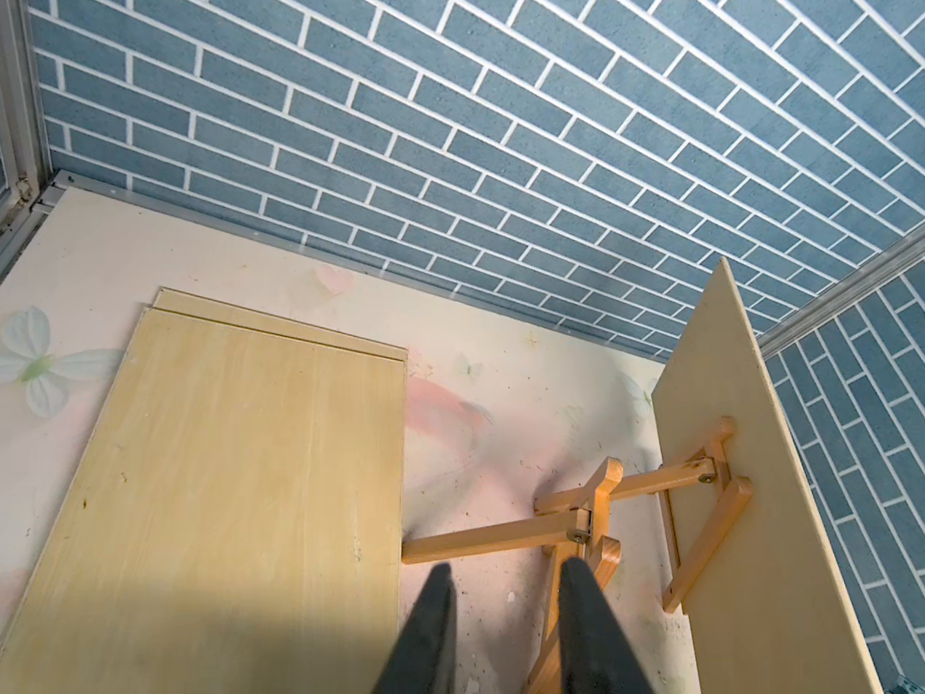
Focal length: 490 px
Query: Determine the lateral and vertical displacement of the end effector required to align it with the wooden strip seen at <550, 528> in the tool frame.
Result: right: 38 mm; down: 286 mm
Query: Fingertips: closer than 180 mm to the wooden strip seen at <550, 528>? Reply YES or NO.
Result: NO
